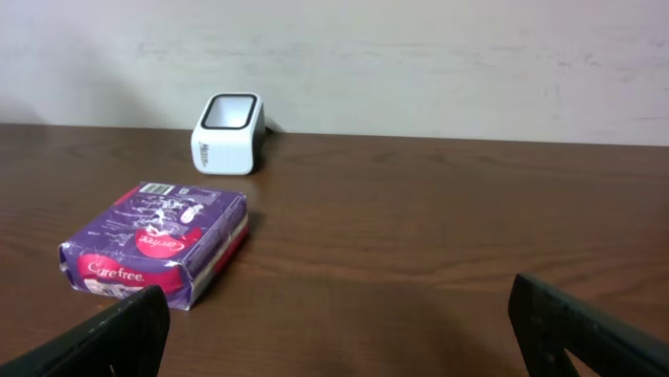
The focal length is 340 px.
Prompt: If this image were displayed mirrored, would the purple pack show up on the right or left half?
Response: right

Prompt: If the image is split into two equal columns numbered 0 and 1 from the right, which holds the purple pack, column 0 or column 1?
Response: column 1

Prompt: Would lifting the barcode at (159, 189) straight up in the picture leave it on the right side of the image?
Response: no

